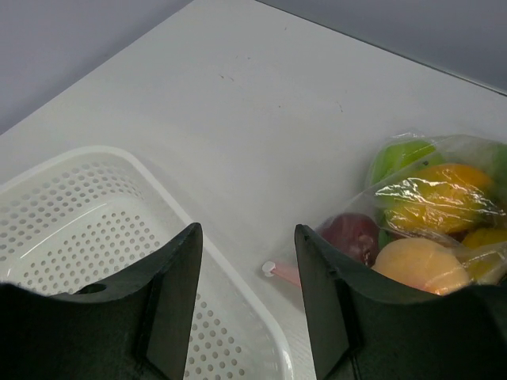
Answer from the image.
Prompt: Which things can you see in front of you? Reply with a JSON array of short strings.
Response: ["white perforated basket", "clear plastic bag", "colourful rounded items", "pale surface", "dark gripper fingers"]

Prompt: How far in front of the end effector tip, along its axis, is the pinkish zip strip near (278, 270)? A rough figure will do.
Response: 8 centimeters

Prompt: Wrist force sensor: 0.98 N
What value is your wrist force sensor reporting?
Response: My wrist force sensor reads 0.98 N.

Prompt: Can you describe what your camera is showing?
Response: Two dark gripper fingers are over a pale surface, with a white perforated basket on the left and a clear plastic bag of colourful, rounded items on the right.

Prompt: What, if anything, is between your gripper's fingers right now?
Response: Nothing that can be seen

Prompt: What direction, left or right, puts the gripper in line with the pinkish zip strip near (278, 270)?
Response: right

